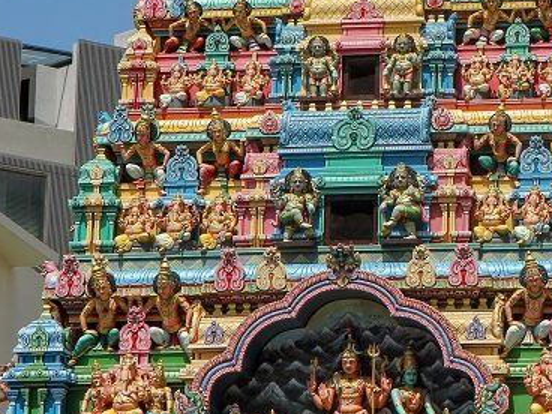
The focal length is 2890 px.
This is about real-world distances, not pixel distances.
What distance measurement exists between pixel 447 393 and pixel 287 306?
3.45 meters

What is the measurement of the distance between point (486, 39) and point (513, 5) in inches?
35.3

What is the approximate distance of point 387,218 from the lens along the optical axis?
56151 mm

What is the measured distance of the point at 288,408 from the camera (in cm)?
5524

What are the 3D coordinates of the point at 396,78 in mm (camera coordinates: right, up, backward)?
(2419, 2571, -57958)

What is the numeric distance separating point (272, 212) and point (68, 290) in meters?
4.27

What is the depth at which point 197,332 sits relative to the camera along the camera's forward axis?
55.7 m

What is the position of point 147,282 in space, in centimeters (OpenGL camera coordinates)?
(-250, -148, -5665)

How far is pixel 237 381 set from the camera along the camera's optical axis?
182 feet

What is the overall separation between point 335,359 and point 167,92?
24.2 ft

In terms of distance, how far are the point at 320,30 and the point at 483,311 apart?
299 inches

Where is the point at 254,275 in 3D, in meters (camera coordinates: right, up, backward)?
(-0.42, -1.32, -55.96)

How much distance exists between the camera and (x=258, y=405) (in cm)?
5536

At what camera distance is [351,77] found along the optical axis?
5890 centimetres

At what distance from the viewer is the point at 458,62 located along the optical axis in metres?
58.5

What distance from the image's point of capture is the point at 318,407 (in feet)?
180

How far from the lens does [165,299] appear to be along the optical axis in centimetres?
5613

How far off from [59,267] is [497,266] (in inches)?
408
